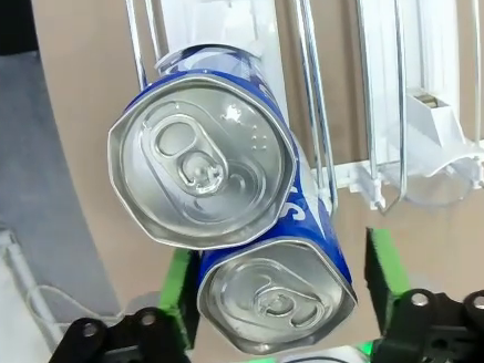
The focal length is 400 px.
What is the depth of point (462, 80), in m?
0.251
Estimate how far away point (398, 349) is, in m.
0.084
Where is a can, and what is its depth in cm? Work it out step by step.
Pixel: (202, 153)
Edges: (115, 190), (281, 116)
Size in pixels = √((281 − 115)² + (190 − 116)²) = 182 px
Actual size ≈ 5.1 cm
Distance from the camera = focal length × actual size / size in pixels = 400 × 5.1 / 182 = 11.2 cm
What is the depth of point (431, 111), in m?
0.209
